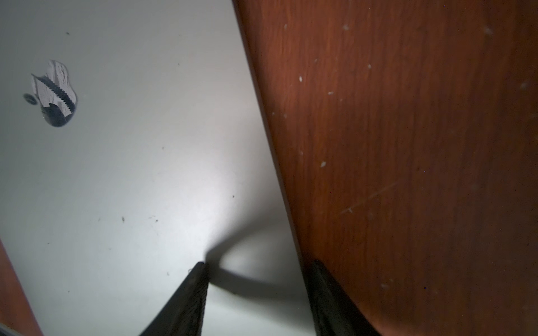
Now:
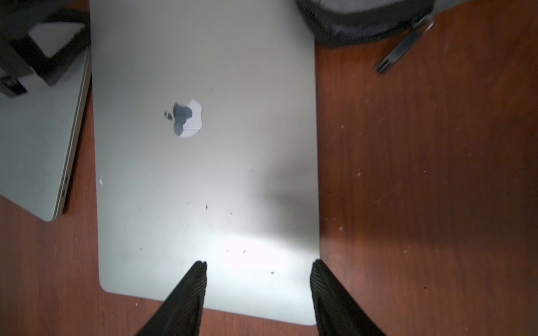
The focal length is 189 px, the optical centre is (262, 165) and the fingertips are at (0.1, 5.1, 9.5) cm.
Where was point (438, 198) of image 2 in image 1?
[457, 212]
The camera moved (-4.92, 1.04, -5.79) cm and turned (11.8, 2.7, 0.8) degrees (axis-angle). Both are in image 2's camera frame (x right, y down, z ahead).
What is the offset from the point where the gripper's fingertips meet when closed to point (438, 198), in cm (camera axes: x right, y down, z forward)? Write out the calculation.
Same point in image 1: (457, 212)
Lens distortion: small
Without the rotation = (457, 212) rotated by (-11.8, -2.7, -0.8) degrees = (454, 250)
Parallax in y = 250 - 198 = 52 px
Pixels from centre = 250 - 165 = 85 px
Depth = (focal length * move down - pixels from centre * move ahead) / parallax = (189 * 1.04 - 85 * (-5.79)) / 52 = (196.56 - (-492.15)) / 52 = 688.71 / 52 = 13.2 cm
Right of the camera ≈ 12.3 cm
Down from the camera ≈ 2.1 cm
Offset = (right, down, depth) - fingertips = (12.3, 2.1, 13.2) - (0.1, 5.1, 9.5) = (12.2, -3.0, 3.7) cm
If I closed now, would that point be between the fingertips? no
